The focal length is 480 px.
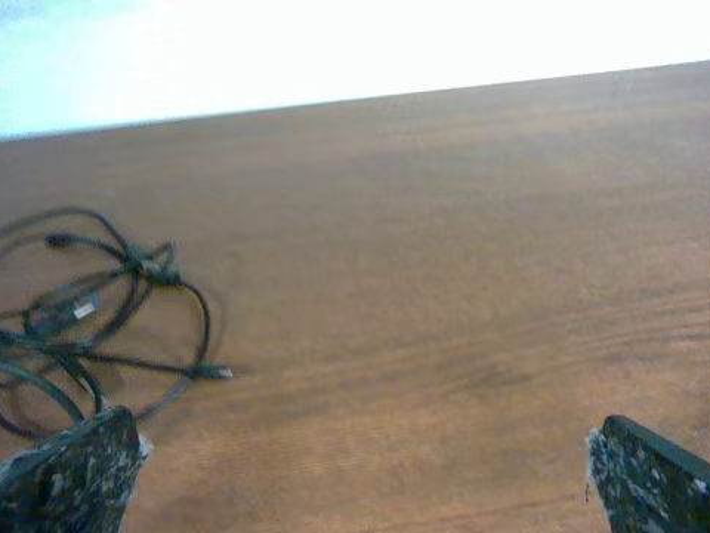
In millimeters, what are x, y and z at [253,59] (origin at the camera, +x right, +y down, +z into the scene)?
(-111, -228, 535)

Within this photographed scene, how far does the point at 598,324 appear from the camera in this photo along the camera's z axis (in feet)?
0.90

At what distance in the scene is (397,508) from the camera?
0.676ft

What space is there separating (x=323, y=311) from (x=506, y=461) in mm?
137

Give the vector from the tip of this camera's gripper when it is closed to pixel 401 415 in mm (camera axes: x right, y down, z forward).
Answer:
(20, 41, 145)

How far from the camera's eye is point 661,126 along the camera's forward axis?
0.45 metres

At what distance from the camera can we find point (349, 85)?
1.848ft

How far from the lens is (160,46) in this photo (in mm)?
516

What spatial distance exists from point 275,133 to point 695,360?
41.5cm

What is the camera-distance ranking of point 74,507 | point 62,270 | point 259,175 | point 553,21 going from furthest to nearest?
point 553,21
point 259,175
point 62,270
point 74,507

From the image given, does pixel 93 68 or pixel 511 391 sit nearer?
pixel 511 391

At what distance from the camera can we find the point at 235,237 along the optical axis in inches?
14.54

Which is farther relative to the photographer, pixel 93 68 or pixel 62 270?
pixel 93 68

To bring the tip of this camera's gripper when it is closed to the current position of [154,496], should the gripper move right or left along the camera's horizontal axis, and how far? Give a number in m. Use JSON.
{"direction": "left", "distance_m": 0.094}

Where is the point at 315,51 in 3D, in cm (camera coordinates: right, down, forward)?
(-4.3, -23.9, 53.6)

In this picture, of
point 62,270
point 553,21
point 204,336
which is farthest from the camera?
point 553,21

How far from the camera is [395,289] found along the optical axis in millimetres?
311

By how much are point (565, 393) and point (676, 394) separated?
0.06 metres

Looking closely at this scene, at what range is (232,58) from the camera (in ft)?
1.74

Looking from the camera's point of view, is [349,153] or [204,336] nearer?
[204,336]

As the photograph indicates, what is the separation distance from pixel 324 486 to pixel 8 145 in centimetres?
53.7

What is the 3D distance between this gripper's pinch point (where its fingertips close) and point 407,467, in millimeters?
140

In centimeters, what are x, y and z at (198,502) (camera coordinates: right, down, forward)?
(-6.9, 10.6, 21.7)

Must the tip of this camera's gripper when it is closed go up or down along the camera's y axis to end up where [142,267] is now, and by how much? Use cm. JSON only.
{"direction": "up", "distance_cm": 3.3}

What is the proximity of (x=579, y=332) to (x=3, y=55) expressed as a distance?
59.7cm

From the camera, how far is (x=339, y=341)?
0.28 meters

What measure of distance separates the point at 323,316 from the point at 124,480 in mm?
208
